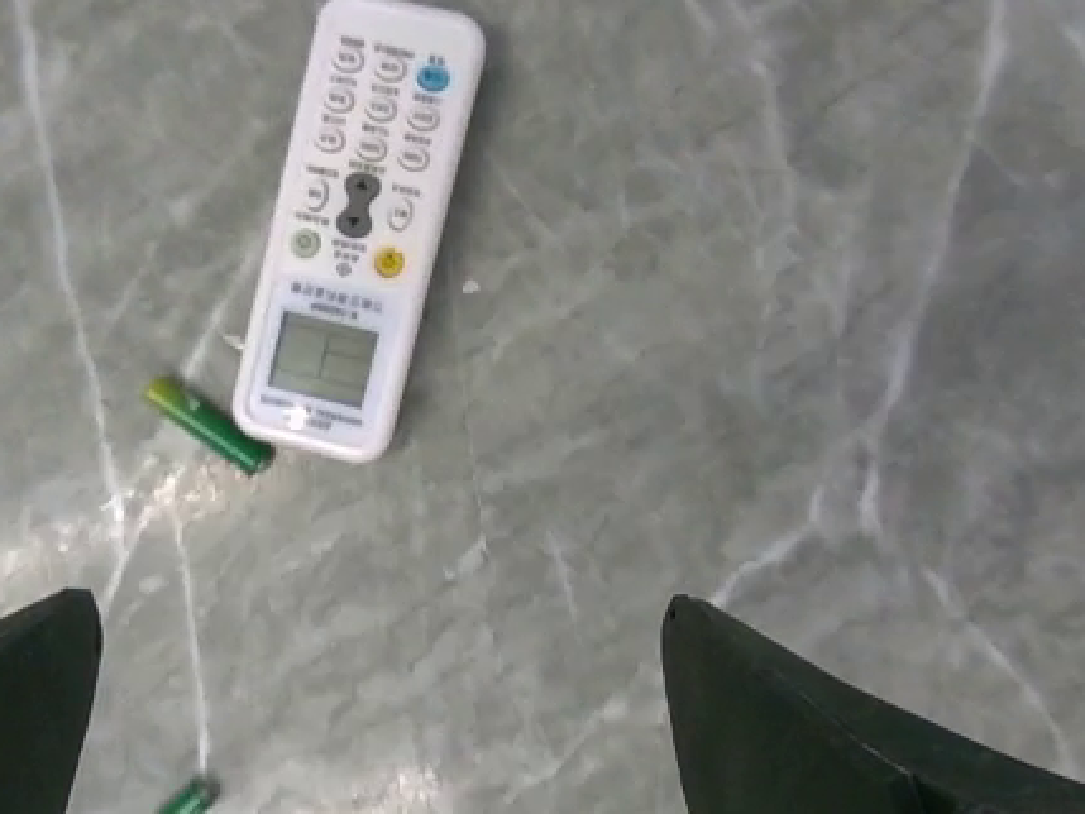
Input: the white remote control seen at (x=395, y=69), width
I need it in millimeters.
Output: 48
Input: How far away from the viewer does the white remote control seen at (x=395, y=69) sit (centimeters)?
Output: 28.1
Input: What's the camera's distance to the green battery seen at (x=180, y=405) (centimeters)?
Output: 31.4
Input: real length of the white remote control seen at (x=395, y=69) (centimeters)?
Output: 13.0
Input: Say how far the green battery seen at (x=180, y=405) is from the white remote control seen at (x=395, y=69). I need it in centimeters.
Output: 12.0
